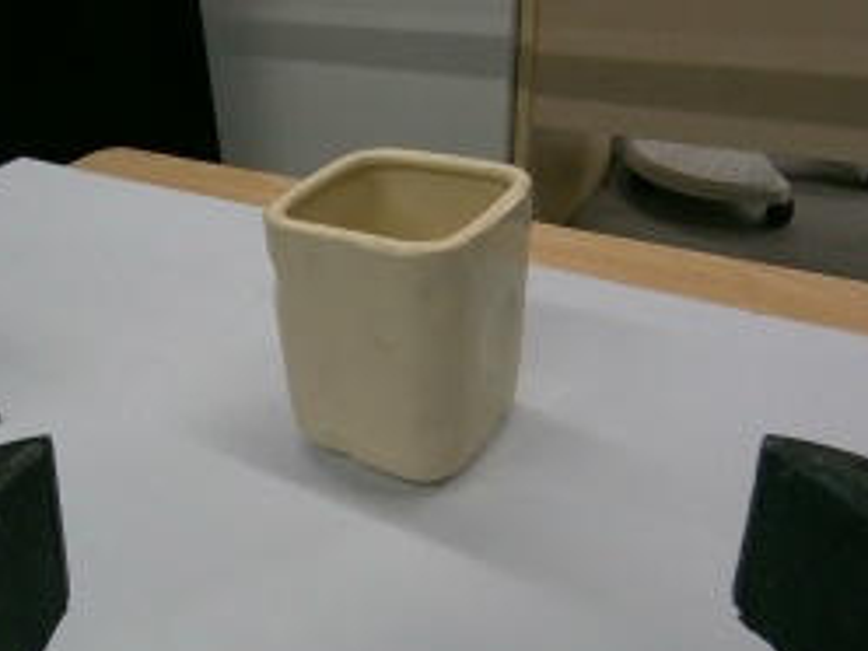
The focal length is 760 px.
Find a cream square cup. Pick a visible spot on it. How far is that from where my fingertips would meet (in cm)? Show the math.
Where the fingertips would meet: pixel (391, 478), depth ≈ 11.2 cm
Cream square cup: pixel (407, 295), depth ≈ 24.7 cm
Ahead = object depth - fingertip depth = 24.7 - 11.2 = 13.5 cm
Right of the fingertips ≈ 1.6 cm
Down from the fingertips ≈ -4.9 cm
Total distance = sqrt(ahead^2 + right^2 + down^2) = sqrt(13.5^2 + 1.6^2 + (-4.9)^2) = 14.5 cm
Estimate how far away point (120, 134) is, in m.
1.49
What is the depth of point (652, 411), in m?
0.33
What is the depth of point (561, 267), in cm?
46.8
